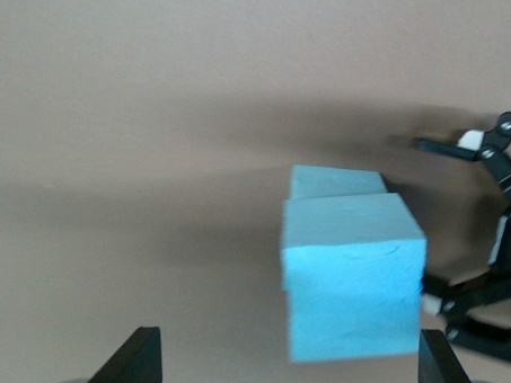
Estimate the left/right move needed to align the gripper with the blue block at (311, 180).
Right: 0.2 in
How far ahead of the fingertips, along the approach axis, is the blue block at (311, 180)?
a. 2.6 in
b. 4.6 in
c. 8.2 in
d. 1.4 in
b.
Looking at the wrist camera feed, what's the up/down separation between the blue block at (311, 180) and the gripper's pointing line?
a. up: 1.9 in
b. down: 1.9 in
a.
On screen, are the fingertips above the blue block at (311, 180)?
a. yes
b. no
b.
